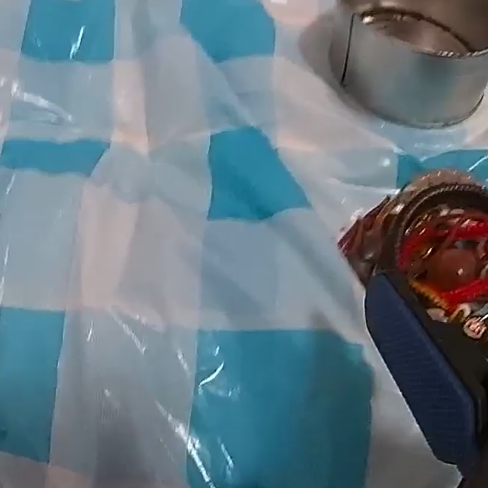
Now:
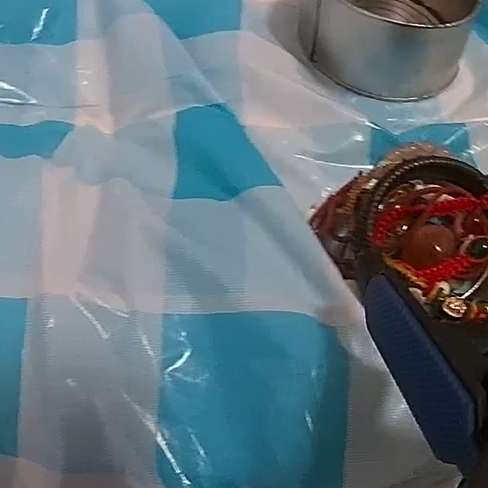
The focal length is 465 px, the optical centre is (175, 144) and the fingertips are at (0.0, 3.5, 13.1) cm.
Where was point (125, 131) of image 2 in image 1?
[161, 151]
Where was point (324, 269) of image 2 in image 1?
[352, 290]
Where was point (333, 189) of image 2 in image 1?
[361, 212]
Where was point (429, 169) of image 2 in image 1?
[454, 195]
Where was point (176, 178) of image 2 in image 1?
[211, 199]
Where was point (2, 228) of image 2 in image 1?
[41, 243]
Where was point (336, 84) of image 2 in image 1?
[365, 109]
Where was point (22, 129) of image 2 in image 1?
[59, 146]
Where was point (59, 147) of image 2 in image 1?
[96, 165]
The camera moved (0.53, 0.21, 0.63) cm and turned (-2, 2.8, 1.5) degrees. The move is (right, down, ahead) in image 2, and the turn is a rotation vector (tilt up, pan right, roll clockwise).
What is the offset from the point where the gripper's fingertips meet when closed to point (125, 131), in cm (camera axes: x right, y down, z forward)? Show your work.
In image 1: (161, 151)
Lens distortion: small
Corrected for the turn = (161, 151) rotated by (2, -2.8, -1.5) degrees = (138, 135)
Shift in x = 138 - 125 = 13 px
Pixels from centre = 138 - 175 = -37 px
Depth = (focal length * move right - pixels from centre * move ahead) / shift = (465 * 0.53 - (-37) * 0.63) / 13 = (246.45 - (-23.31)) / 13 = 269.76 / 13 = 20.8 cm
Right of the camera = (x - centre x) * depth / focal length = (125 - 175) * 20.8 / 465 = -2.2 cm
Down from the camera = (y - centre y) * depth / focal length = (131 - 144) * 20.8 / 465 = -0.6 cm
Offset = (right, down, depth) - fingertips = (-2.2, -0.6, 20.8) - (0.0, 3.5, 13.1) = (-2.2, -4.1, 7.7) cm
Would the fingertips close on that exact spot? no
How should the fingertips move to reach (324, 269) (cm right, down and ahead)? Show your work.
In image 1: (352, 290)
Lens distortion: too large to triangulate
Depth ~ 13.8 cm
Right of the camera ~ 4.7 cm
Down from the camera ~ 3.9 cm
Offset = (right, down, depth) - fingertips = (4.7, 3.9, 13.8) - (0.0, 3.5, 13.1) = (4.7, 0.4, 0.7) cm
Would the fingertips close on that exact spot? maybe
